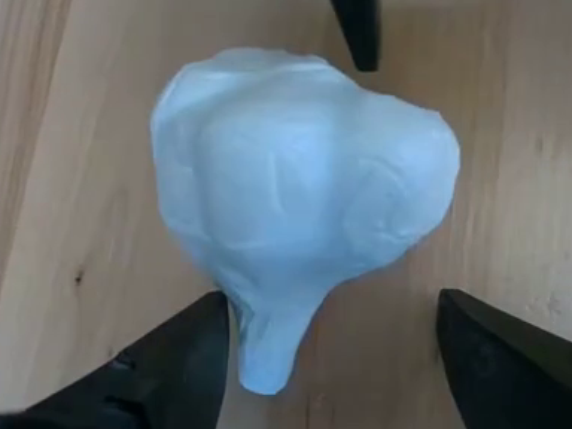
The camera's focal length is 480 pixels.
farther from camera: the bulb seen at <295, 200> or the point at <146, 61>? The point at <146, 61> is more distant.
